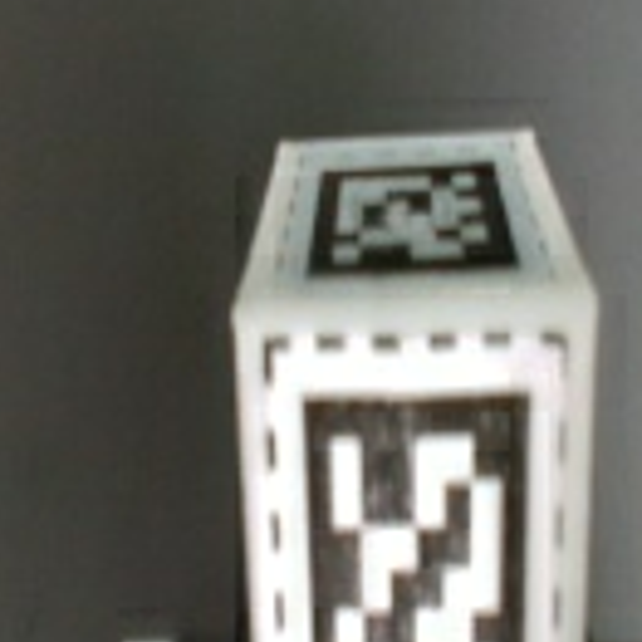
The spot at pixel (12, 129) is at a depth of 215 millimetres.
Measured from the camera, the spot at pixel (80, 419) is 225 millimetres away.
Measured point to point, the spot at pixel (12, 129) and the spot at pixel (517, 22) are 138 millimetres apart.
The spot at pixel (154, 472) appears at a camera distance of 227 millimetres.
